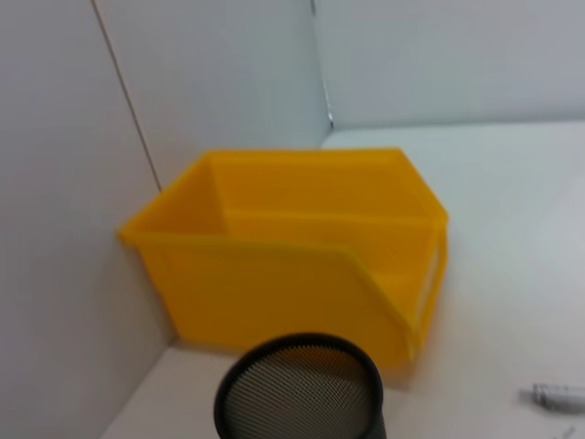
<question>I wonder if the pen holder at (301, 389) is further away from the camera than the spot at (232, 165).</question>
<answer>no</answer>
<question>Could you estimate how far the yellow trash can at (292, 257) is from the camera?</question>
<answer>36 centimeters</answer>
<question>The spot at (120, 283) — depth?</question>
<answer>42 centimeters</answer>
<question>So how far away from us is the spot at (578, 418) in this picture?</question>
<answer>35 centimeters</answer>
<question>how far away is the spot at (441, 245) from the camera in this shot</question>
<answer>45 centimeters</answer>
